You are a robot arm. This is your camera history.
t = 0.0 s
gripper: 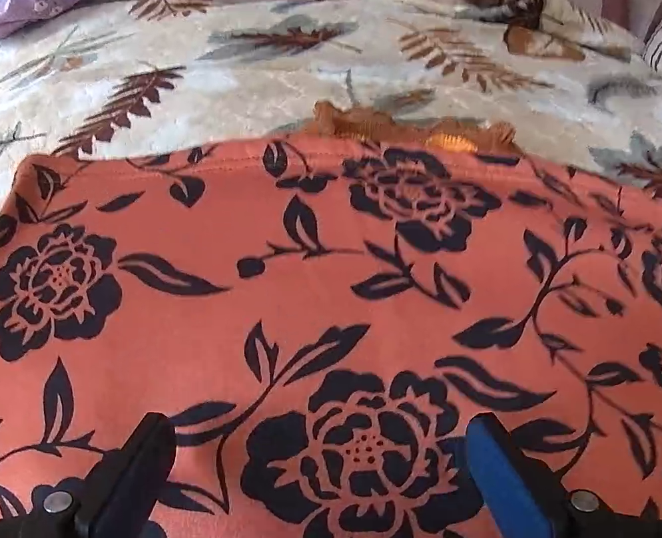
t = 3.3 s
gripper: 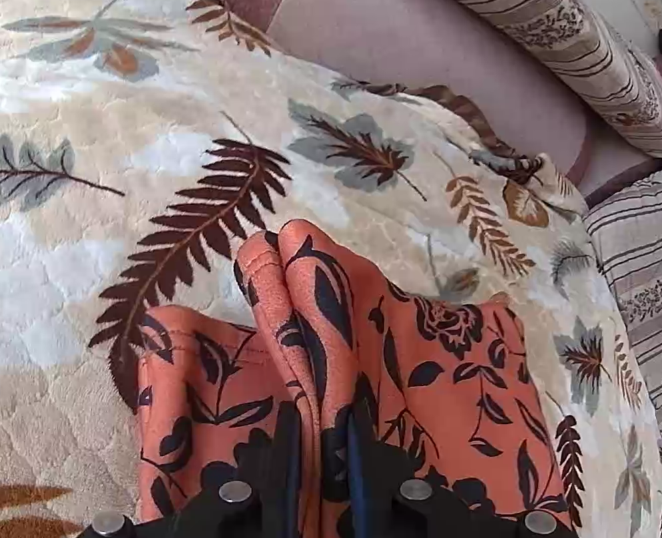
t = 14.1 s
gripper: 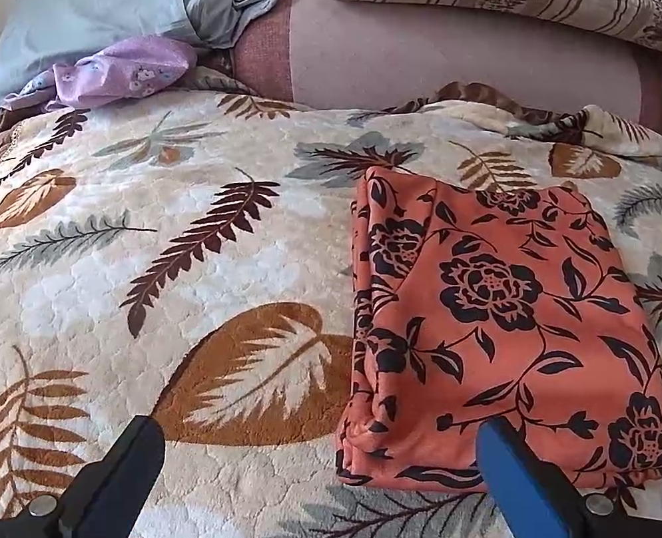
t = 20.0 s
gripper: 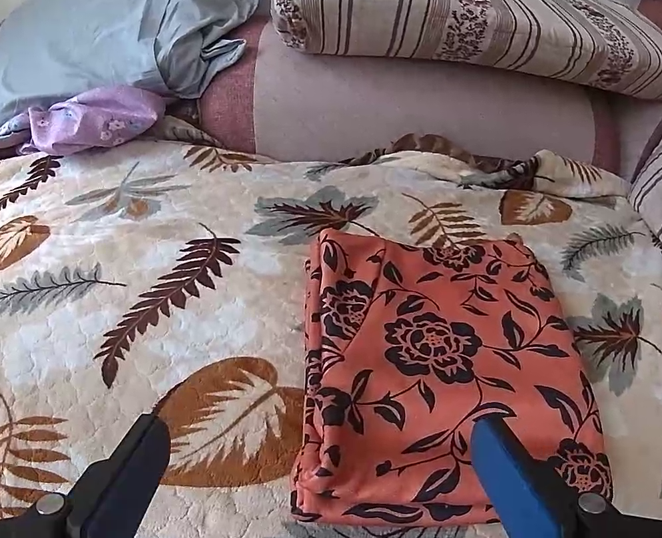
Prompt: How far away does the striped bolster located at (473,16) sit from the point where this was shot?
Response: About 46.1 centimetres.

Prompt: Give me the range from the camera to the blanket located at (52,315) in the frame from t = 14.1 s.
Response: The camera is 28.7 centimetres from the blanket located at (52,315) in the frame from t = 14.1 s.

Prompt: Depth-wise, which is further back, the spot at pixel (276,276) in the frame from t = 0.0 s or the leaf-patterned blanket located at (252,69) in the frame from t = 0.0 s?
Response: The leaf-patterned blanket located at (252,69) in the frame from t = 0.0 s is further away.

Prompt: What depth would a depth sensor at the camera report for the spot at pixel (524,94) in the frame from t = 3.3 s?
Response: Approximately 56.8 centimetres.

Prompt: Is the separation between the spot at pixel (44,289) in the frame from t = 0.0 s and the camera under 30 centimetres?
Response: yep

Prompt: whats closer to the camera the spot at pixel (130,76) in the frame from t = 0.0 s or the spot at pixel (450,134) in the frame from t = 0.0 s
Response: The spot at pixel (450,134) in the frame from t = 0.0 s sits closer.

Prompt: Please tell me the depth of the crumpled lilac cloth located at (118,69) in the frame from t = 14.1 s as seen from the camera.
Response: It's about 48.2 centimetres away.

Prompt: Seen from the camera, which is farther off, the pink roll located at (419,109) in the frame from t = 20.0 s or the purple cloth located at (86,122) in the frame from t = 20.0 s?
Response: I'd go with the pink roll.

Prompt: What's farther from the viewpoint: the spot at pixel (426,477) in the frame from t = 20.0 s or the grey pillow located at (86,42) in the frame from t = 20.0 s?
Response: The grey pillow located at (86,42) in the frame from t = 20.0 s, I'd say.

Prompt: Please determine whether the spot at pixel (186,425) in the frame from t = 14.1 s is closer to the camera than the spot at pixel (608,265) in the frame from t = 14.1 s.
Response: yep

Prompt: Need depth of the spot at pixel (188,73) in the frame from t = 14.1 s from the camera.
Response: That's 57.1 centimetres.

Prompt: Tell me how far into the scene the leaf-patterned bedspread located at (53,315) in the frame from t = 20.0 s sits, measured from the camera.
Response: The depth is 33.7 centimetres.

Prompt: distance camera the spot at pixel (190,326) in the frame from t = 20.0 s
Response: Roughly 34.9 centimetres.

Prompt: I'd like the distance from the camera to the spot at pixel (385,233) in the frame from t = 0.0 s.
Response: 17.9 centimetres, roughly.

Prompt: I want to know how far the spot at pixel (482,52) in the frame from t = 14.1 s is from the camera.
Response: 53.3 centimetres or so.

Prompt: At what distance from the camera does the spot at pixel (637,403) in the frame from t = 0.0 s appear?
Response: Close to 12.6 centimetres.

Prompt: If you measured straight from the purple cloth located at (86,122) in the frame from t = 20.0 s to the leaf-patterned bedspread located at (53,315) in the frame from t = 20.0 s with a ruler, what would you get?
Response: Close to 32.5 centimetres.

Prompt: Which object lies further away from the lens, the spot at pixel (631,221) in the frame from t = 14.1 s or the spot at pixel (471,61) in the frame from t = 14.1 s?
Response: The spot at pixel (471,61) in the frame from t = 14.1 s is further.

